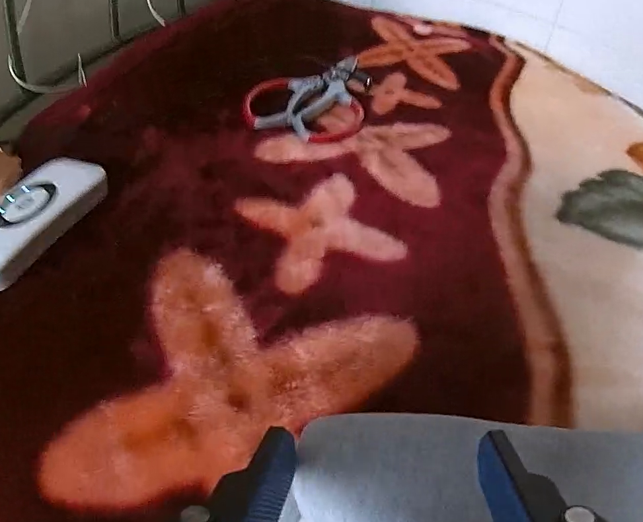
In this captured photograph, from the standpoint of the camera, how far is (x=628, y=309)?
0.215 meters

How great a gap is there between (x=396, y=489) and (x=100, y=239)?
7.36 inches

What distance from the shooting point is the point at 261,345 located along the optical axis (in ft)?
0.589

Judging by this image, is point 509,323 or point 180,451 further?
point 509,323

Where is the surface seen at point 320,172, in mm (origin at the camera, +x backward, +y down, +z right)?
(-282, -62, -2)

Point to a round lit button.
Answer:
(25,204)

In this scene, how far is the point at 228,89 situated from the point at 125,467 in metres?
0.309

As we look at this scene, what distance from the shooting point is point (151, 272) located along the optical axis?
19.4 cm

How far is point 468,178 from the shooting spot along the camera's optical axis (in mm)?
300

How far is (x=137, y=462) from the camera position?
0.133 m

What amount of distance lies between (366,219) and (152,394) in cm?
16.0

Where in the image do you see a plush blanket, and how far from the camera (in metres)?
(599, 278), 0.233 metres

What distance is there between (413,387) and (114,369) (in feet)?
0.433

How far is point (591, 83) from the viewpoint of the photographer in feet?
1.746

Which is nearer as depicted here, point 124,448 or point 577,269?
point 124,448

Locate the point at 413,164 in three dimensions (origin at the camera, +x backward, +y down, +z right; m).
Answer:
(-0.305, -0.076, 0.068)

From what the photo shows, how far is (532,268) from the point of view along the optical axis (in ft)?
0.764

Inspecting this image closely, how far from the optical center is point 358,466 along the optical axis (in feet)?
0.404

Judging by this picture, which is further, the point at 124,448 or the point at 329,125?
the point at 329,125
